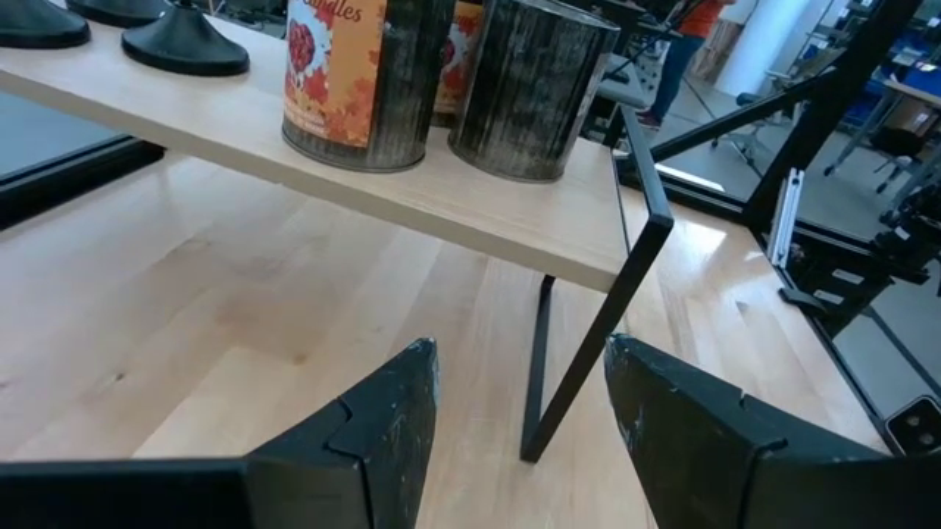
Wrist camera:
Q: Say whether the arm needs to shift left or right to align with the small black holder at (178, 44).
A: For the small black holder at (178, 44), it's left.
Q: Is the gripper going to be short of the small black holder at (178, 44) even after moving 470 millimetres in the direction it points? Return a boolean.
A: false
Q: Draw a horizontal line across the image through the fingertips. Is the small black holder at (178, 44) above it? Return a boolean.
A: True.
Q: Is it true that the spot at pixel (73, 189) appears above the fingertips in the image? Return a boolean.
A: True.
